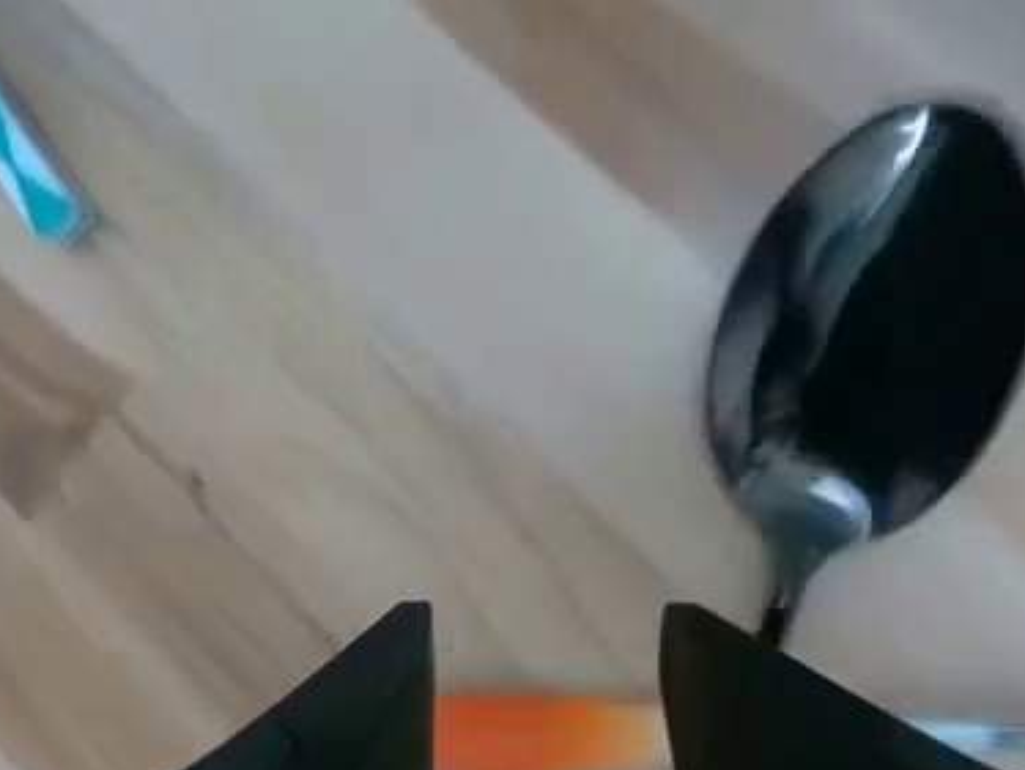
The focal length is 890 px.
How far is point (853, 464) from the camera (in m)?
0.132
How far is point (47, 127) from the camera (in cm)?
17.9
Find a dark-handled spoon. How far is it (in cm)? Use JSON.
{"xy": [889, 256], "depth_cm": 12.1}
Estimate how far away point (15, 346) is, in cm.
18.5
